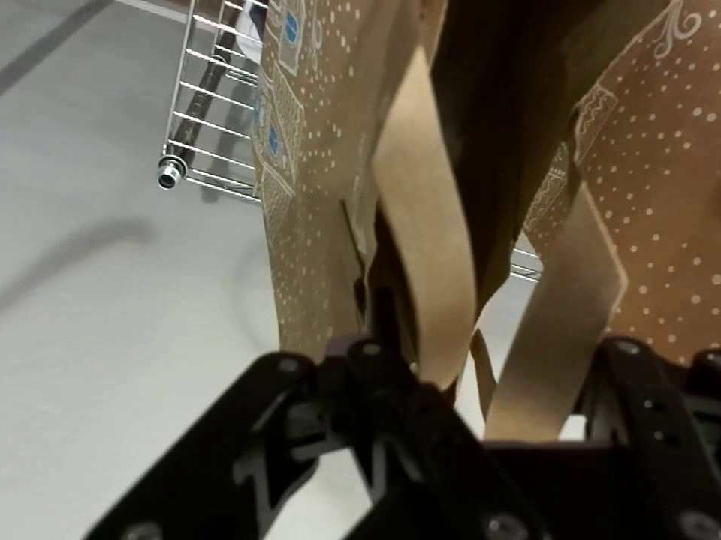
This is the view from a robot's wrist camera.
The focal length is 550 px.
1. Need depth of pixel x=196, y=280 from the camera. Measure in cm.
About 64.6 centimeters from the camera.
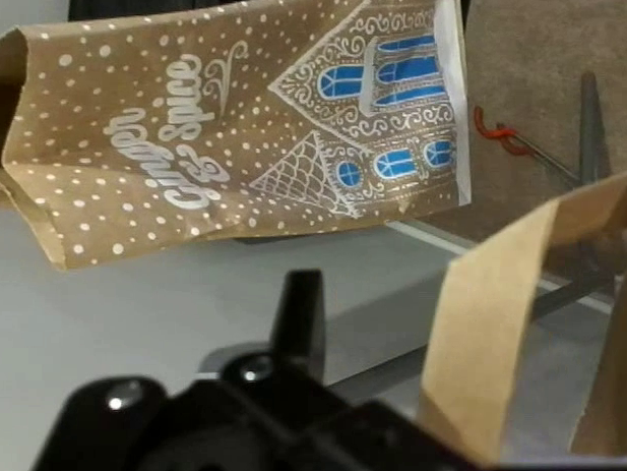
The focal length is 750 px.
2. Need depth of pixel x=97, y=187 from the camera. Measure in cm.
About 39.9 centimeters from the camera.
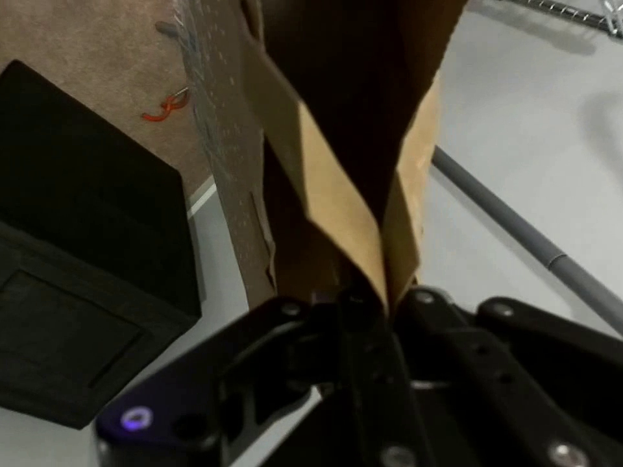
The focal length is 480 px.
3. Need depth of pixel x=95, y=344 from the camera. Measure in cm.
About 111.3 centimeters from the camera.
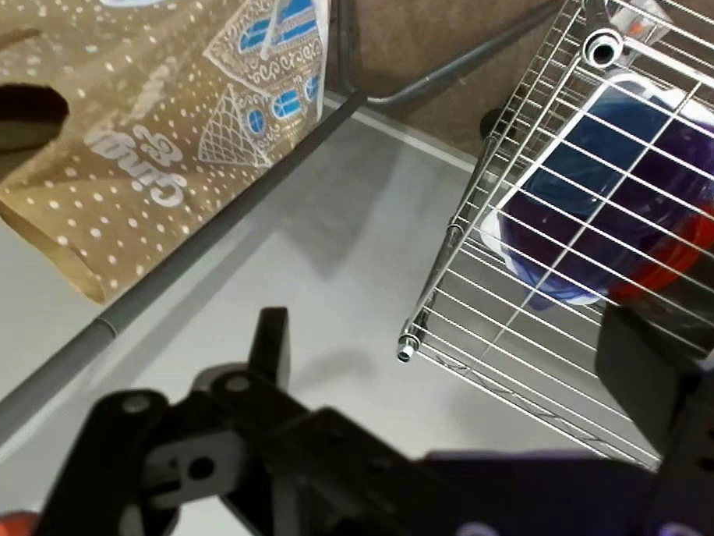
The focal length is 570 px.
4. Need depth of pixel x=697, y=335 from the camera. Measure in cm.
About 81.3 centimeters from the camera.
